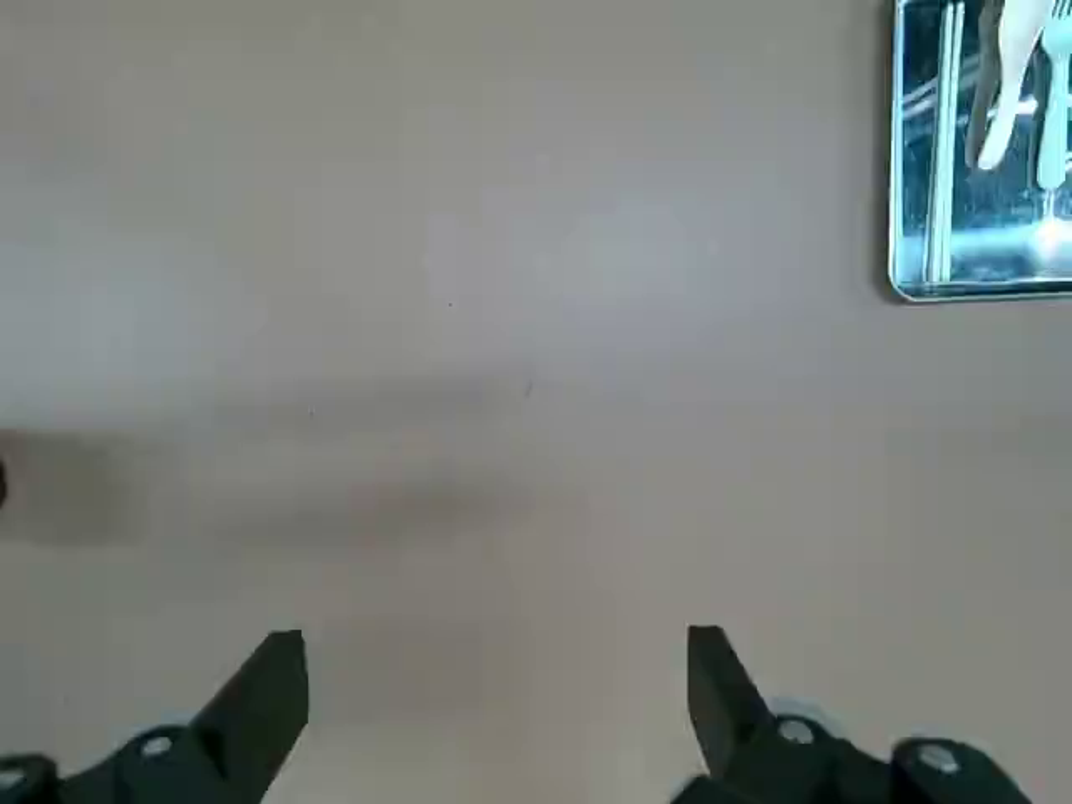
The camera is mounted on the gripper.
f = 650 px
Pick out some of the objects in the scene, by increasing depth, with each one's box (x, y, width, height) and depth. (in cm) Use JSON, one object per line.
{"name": "white plastic knife", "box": [978, 0, 76, 171], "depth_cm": 53.6}
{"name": "metal tray", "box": [889, 0, 183, 302], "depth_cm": 55.3}

